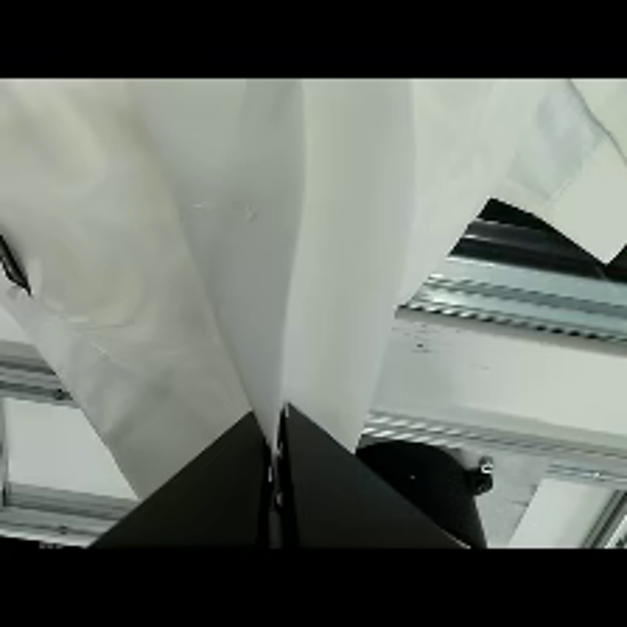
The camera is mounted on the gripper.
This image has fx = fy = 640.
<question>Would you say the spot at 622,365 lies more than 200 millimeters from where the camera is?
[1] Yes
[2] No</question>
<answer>1</answer>
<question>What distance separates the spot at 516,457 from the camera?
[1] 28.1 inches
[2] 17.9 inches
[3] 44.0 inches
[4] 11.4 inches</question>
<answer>2</answer>
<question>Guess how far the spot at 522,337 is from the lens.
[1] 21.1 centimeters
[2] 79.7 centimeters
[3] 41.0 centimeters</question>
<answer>3</answer>
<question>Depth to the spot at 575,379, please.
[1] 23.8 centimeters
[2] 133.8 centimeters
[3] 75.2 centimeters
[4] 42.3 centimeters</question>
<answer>4</answer>
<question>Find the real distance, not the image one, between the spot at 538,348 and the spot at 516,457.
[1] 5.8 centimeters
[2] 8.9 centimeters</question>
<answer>2</answer>
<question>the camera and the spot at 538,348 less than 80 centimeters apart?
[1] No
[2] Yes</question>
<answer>2</answer>
